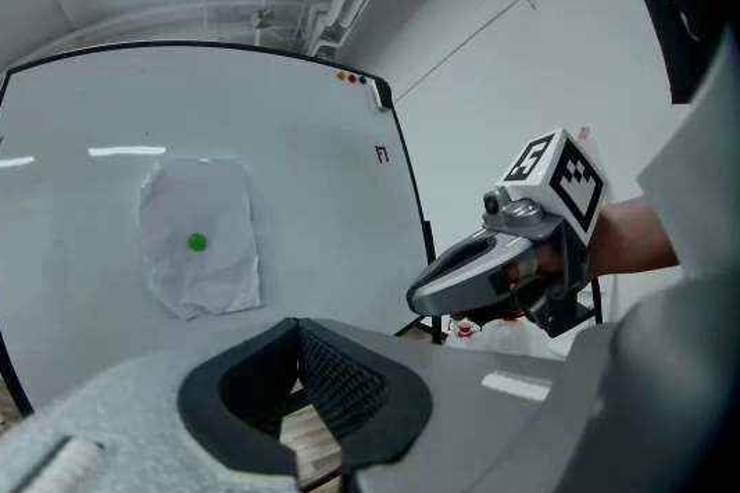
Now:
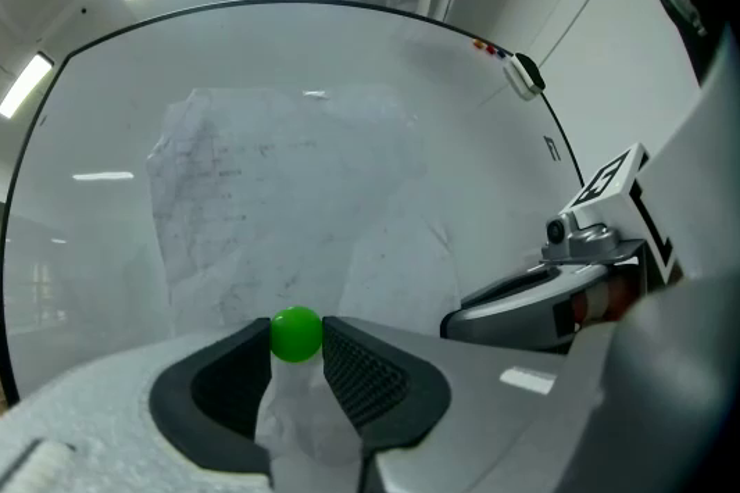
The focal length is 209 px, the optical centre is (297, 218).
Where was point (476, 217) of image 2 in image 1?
[294, 204]
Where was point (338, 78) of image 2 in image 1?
[218, 124]
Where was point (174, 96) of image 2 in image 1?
[117, 136]
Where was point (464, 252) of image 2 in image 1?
[283, 222]
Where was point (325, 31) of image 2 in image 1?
[216, 80]
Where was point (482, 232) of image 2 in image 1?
[297, 212]
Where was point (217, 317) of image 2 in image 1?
[160, 260]
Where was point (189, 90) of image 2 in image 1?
[127, 132]
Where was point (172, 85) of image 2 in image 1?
[114, 126]
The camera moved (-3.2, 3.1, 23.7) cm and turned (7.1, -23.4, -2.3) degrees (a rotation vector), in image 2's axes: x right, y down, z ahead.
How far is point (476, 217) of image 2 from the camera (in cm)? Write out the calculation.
Same point in image 1: (294, 204)
Lens distortion: too large to triangulate
Depth by eye ~ 20.9 cm
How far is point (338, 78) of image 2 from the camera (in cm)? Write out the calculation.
Same point in image 1: (218, 124)
Lens distortion: too large to triangulate
Depth by eye ~ 24.6 cm
